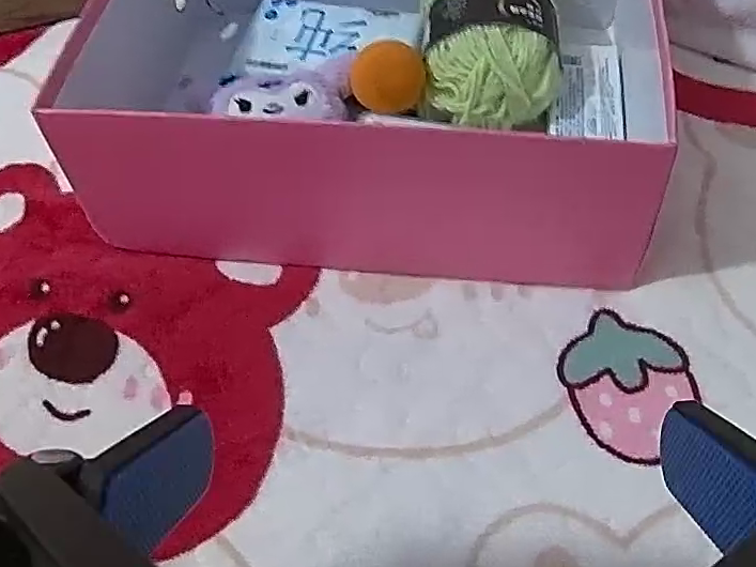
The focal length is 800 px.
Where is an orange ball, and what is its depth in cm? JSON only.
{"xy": [386, 75], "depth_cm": 43.7}
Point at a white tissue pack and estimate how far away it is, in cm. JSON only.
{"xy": [314, 35], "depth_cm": 50.4}
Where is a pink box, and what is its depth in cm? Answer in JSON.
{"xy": [379, 201], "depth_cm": 36.7}
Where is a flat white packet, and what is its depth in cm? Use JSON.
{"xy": [592, 100], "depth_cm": 46.3}
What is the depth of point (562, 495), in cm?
33.7
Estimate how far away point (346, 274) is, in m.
0.42
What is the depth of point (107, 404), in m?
0.37
